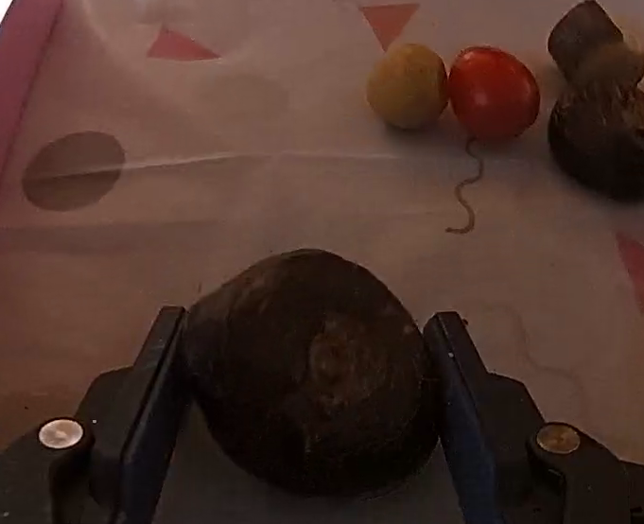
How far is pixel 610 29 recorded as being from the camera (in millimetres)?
169

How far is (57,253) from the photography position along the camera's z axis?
0.443 ft

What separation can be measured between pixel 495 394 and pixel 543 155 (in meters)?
0.103

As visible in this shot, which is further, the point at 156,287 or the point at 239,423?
the point at 156,287

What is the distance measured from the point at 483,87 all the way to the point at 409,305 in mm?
69

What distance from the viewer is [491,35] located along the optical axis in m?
0.206

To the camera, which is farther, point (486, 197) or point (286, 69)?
point (286, 69)

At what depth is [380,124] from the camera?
17.1 centimetres

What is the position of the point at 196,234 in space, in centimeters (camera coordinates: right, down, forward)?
(-3.1, -0.7, 14.2)

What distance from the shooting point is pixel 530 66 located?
19.7cm

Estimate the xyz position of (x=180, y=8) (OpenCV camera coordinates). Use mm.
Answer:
(-54, -95, 201)

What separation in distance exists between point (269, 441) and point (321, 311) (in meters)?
0.024

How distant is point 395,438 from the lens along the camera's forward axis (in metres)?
0.095

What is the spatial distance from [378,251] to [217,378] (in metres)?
0.061

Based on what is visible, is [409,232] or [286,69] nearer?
[409,232]

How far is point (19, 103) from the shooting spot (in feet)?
0.520

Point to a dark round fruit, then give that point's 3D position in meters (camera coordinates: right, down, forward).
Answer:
[317, 368], at (-0.001, 0.018, 0.095)

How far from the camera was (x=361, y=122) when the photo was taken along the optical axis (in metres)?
0.171
